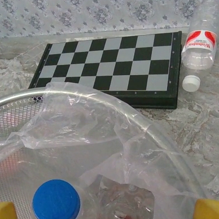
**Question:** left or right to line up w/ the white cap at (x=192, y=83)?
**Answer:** My answer: right.

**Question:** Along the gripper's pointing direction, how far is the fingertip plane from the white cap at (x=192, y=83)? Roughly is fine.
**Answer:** Estimated 13 inches.

